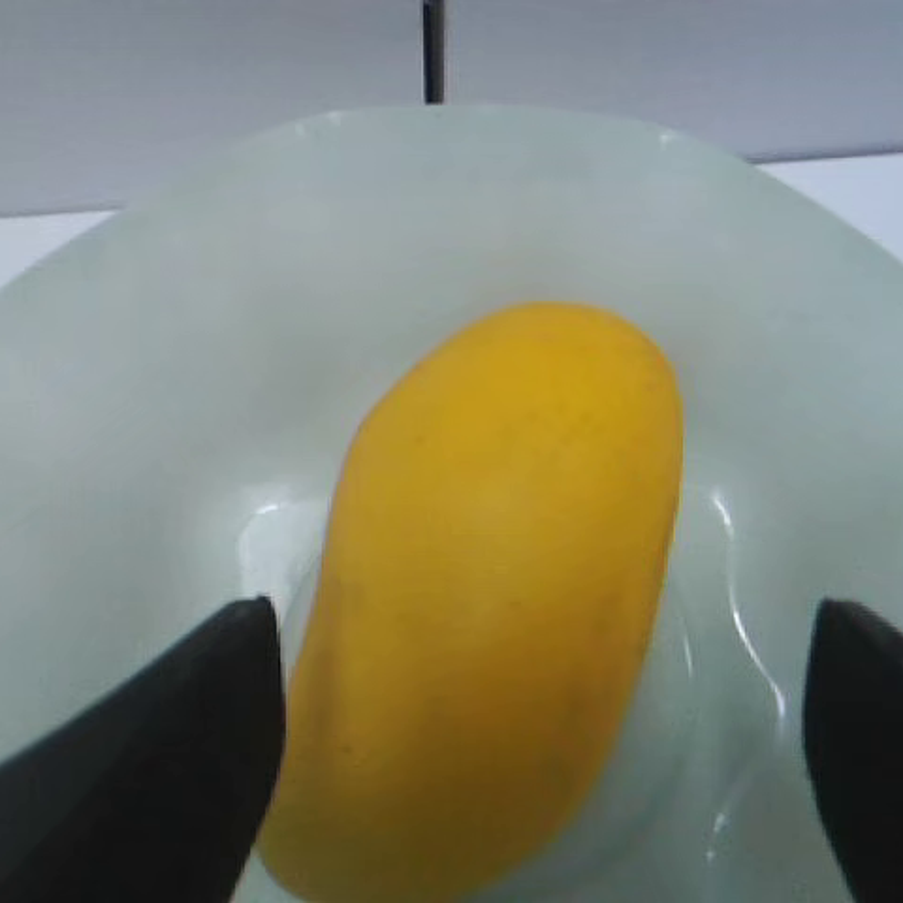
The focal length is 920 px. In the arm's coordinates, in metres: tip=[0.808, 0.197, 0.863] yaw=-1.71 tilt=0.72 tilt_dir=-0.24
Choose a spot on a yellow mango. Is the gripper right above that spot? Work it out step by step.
Yellow mango: pixel (505, 567)
Where the gripper would land: (522, 705)
Offset right in the image ≈ -0.003 m
Offset up in the image ≈ 0.022 m
Image right, in the arm's axes = (cos(yaw), sin(yaw)) = (cos(-1.71), sin(-1.71)) = (-0.139, -0.990)
Image up, in the arm's axes = (-sin(yaw), cos(yaw)) = (0.990, -0.139)
Move = offset right · image right + offset up · image up = -0.003 · (-0.139, -0.990) + 0.022 · (0.990, -0.139) = (0.022, 0.000) m
New position = tip + move = (0.808, 0.197) + (0.022, 0.000) = (0.830, 0.197) m
Length of the move = √(0.022² + 0.000²) = 0.022 m
Lined up (within 0.02 m)? 0.022 ≥ 0.02, so no
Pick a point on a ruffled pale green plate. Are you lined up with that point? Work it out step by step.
Ruffled pale green plate: pixel (860, 377)
Where the gripper would land: (522, 705)
Offset right in the image ≈ 0.066 m
Offset up in the image ≈ 0.062 m
Image right, in the arm's axes = (cos(yaw), sin(yaw)) = (cos(-1.71), sin(-1.71)) = (-0.139, -0.990)
Image up, in the arm's axes = (-sin(yaw), cos(yaw)) = (0.990, -0.139)
Move = offset right · image right + offset up · image up = 0.066 · (-0.139, -0.990) + 0.062 · (0.990, -0.139) = (0.052, -0.074) m
New position = tip + move = (0.808, 0.197) + (0.052, -0.074) = (0.860, 0.123) m
Length of the move = √(0.052² + (-0.074)²) = 0.090 m
Lined up (within 0.02 m)? 0.090 ≥ 0.02, so no
